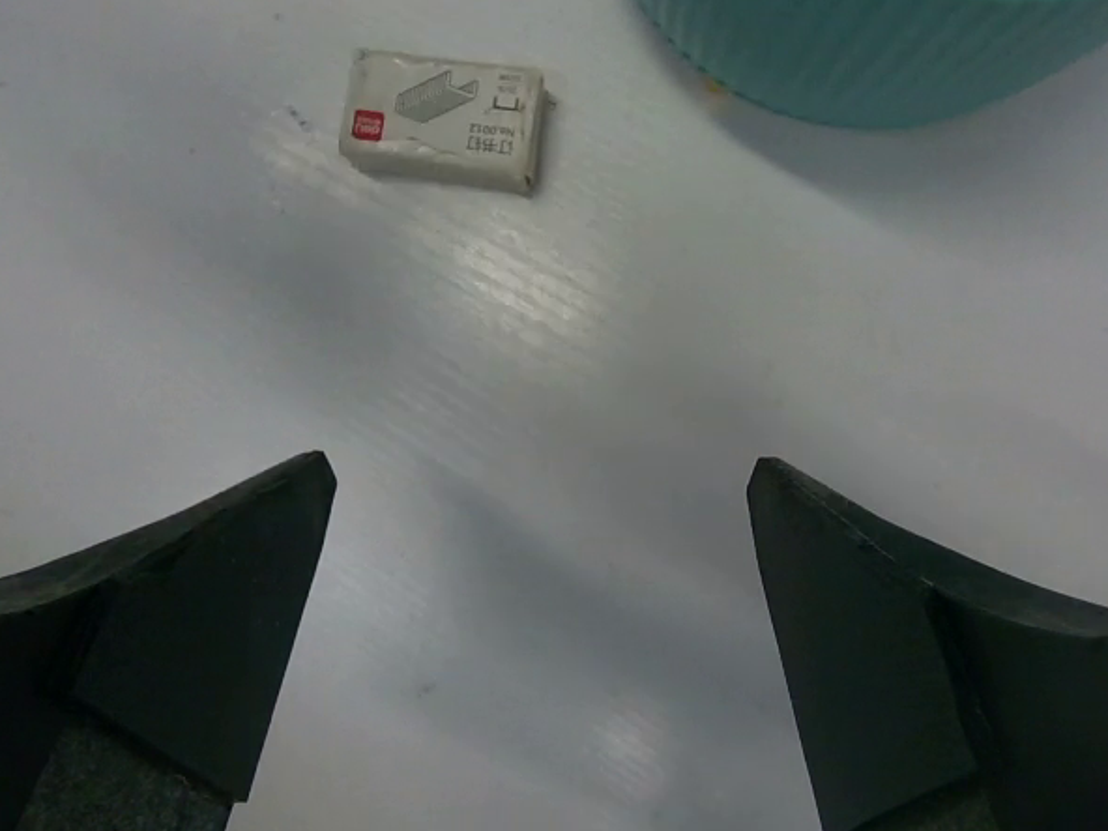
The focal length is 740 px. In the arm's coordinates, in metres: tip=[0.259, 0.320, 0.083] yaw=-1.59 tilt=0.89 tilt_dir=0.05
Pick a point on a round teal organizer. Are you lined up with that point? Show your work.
Round teal organizer: at (830, 32)
Where the gripper would land if lowered vertically: (566, 450)
Error right in the picture ≈ 0.057 m
Error up in the picture ≈ 0.086 m
Picture right, in the arm's axes = (cos(yaw), sin(yaw)) = (cos(-1.59), sin(-1.59)) = (-0.019, -1.000)
Picture up, in the arm's axes = (-sin(yaw), cos(yaw)) = (1.000, -0.019)
Move = error right * picture right + error up * picture up = 0.057 * (-0.019, -1.000) + 0.086 * (1.000, -0.019) = (0.085, -0.059) m
Goal = tip + move = (0.259, 0.320) + (0.085, -0.059) = (0.344, 0.261) m
Length of the move = sqrt(0.085^2 + (-0.059)^2) = 0.103 m
Lined up (within 0.02 m)? 0.103 >= 0.02, so no
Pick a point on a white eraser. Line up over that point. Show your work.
White eraser: at (446, 120)
Where the gripper would land if lowered vertically: (566, 450)
Error right in the picture ≈ -0.032 m
Error up in the picture ≈ 0.093 m
Picture right, in the arm's axes = (cos(yaw), sin(yaw)) = (cos(-1.59), sin(-1.59)) = (-0.019, -1.000)
Picture up, in the arm's axes = (-sin(yaw), cos(yaw)) = (1.000, -0.019)
Move = error right * picture right + error up * picture up = -0.032 * (-0.019, -1.000) + 0.093 * (1.000, -0.019) = (0.094, 0.030) m
Goal = tip + move = (0.259, 0.320) + (0.094, 0.030) = (0.353, 0.350) m
Length of the move = sqrt(0.094^2 + 0.030^2) = 0.099 m
Already lined up (within 0.02 m)? 0.099 >= 0.02, so no
